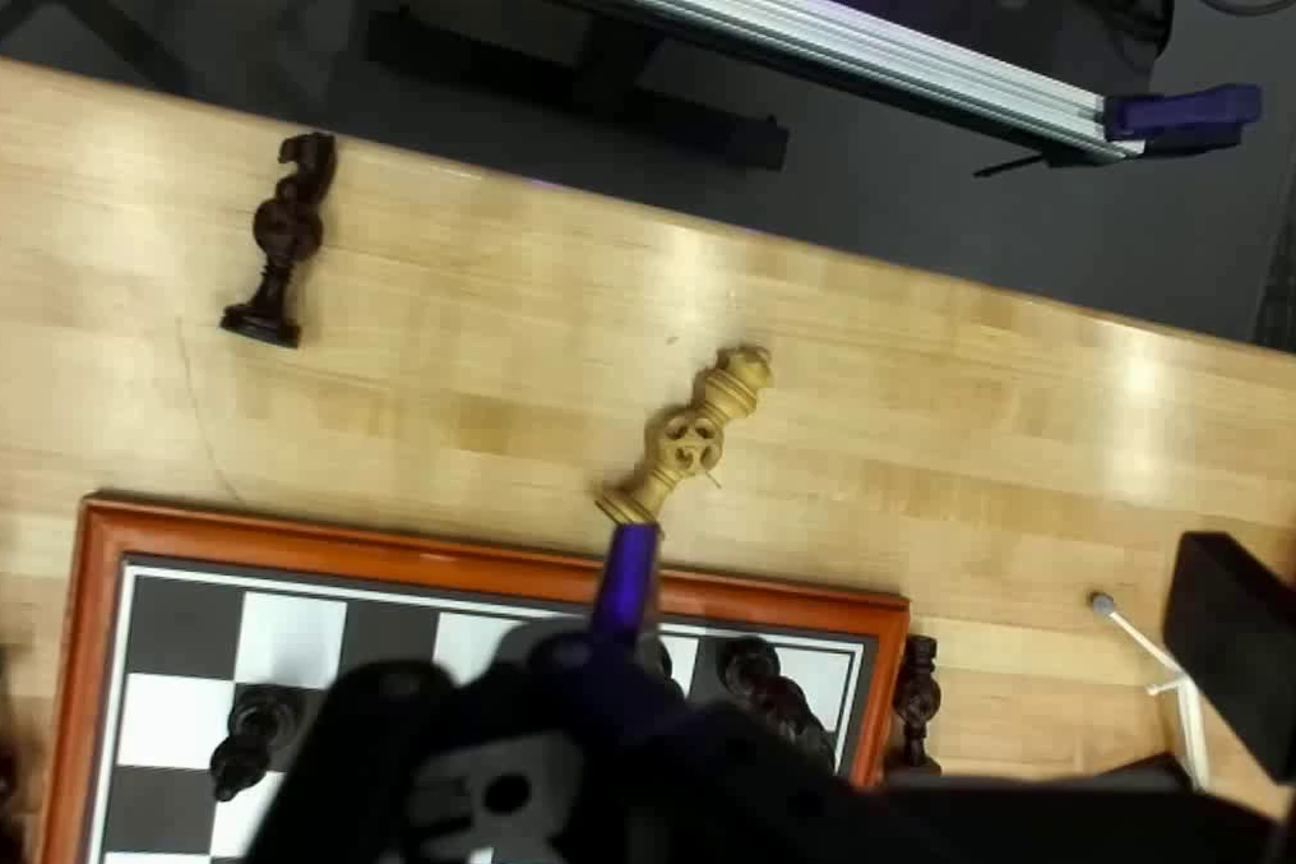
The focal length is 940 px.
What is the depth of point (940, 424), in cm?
47.4
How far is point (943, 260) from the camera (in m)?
1.277
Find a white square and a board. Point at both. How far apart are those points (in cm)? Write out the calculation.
White square: at (290, 642), depth ≈ 39.4 cm
Board: at (216, 627), depth ≈ 38.6 cm
Difference in the image plane ≈ 2.8 cm
Depth difference = 39.4 - 38.6 = 0.8 cm
Straight-line distance = √(difference in the image plane² + depth difference²) = √(2.8² + 0.8²) = 2.9 cm
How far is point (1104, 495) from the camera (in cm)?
50.4
